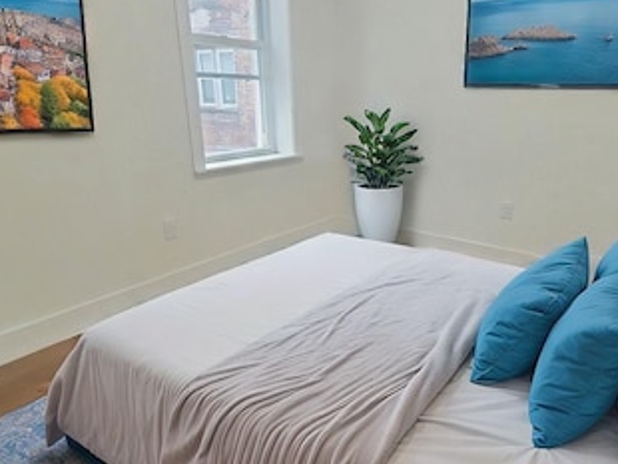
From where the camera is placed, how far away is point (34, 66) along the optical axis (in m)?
2.27

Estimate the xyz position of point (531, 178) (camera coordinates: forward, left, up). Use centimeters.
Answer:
(317, -152, 36)

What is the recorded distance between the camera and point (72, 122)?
243 cm

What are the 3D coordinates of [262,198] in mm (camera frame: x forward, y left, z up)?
(3514, 305, 233)

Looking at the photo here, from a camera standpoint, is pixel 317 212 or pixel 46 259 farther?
pixel 317 212

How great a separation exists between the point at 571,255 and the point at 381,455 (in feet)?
2.77

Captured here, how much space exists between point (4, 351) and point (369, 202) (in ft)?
7.85

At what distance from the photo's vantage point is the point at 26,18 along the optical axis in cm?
222

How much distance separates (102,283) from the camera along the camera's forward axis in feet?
8.88

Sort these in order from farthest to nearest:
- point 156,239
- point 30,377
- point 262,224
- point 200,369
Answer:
point 262,224 → point 156,239 → point 30,377 → point 200,369

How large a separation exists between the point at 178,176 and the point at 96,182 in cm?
48

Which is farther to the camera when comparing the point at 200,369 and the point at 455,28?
the point at 455,28

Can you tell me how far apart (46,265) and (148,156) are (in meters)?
0.76

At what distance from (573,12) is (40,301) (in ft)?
10.8

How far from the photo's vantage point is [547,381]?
99cm

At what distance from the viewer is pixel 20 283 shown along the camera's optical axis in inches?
94.3

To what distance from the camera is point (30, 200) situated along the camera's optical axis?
2.37m

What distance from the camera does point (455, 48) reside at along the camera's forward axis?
331 centimetres

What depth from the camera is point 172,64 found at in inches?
110

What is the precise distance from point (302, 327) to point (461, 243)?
2402 mm

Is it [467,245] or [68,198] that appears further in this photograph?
[467,245]

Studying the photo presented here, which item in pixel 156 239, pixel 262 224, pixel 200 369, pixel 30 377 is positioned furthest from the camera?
pixel 262 224

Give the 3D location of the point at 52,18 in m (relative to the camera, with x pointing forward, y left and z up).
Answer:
(2.30, 1.11, 0.94)
